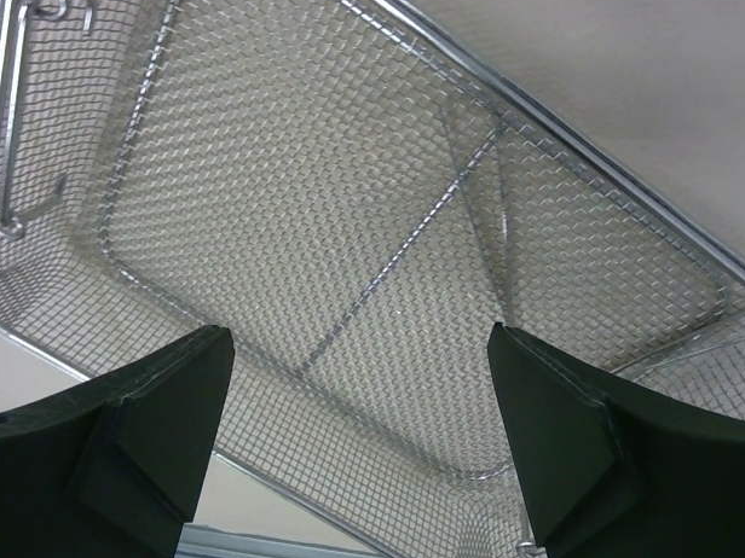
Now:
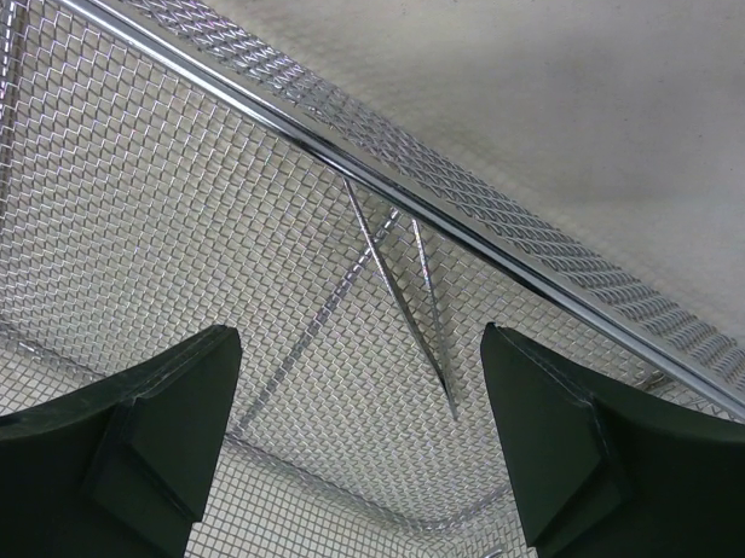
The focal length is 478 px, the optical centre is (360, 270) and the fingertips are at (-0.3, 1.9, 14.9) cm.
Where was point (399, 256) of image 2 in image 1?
[477, 194]
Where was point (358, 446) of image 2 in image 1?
[415, 389]
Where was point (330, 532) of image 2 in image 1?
[375, 475]
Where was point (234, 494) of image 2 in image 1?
[293, 432]
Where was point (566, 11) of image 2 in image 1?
out of view
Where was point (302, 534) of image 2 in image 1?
[349, 475]
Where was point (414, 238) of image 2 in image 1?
[494, 177]
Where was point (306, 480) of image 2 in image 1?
[362, 421]
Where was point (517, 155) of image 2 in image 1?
[590, 105]
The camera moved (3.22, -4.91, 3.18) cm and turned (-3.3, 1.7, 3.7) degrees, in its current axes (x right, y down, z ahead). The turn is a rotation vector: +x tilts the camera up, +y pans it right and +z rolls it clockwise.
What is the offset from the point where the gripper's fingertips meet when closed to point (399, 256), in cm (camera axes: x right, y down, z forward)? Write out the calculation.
In image 1: (477, 194)
Lens distortion: small
With the camera's turn undone = (477, 194) rotated by (3.3, -1.7, -3.7) degrees = (457, 159)
Disparity in y = 159 - 256 = -97 px
Pixels from centre = 159 - 270 = -111 px
Depth = (focal length * move down - pixels from centre * move ahead) / disparity = (478 * (-4.91) - (-111) * 3.18) / (-97) = (-2346.98 - (-352.98)) / (-97) = -1994 / (-97) = 20.6 cm
Right of the camera = (x - centre x) * depth / focal length = (399 - 360) * 20.6 / 478 = 1.7 cm
Down from the camera = (y - centre y) * depth / focal length = (256 - 270) * 20.6 / 478 = -0.6 cm
Offset = (right, down, depth) - fingertips = (1.7, -0.6, 20.6) - (-0.3, 1.9, 14.9) = (2.0, -2.5, 5.7) cm
Would the fingertips close on that exact spot? no
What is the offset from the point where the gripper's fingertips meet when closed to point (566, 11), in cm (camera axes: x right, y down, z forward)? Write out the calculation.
In image 1: out of view, so can't triangulate
Depth by eye ≈ 14.7 cm
Right of the camera = (x - centre x) * depth / focal length = (566 - 360) * 14.7 / 478 = 6.3 cm
Down from the camera = (y - centre y) * depth / focal length = (11 - 270) * 14.7 / 478 = -8.0 cm
Offset = (right, down, depth) - fingertips = (6.3, -8.0, 14.7) - (-0.3, 1.9, 14.9) = (6.6, -9.9, -0.2) cm
Would the fingertips close on that exact spot? no
